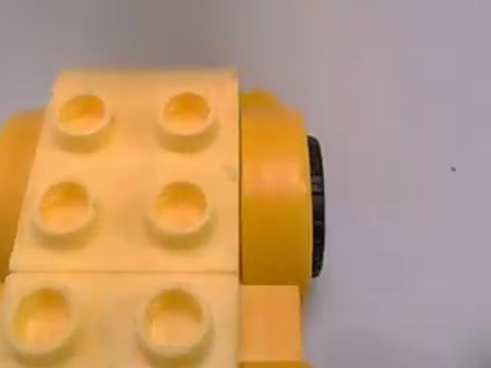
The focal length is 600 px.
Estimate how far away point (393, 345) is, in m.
0.112
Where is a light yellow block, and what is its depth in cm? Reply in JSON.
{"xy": [134, 180], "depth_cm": 9.1}
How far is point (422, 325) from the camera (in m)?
0.114
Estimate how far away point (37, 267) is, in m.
0.082
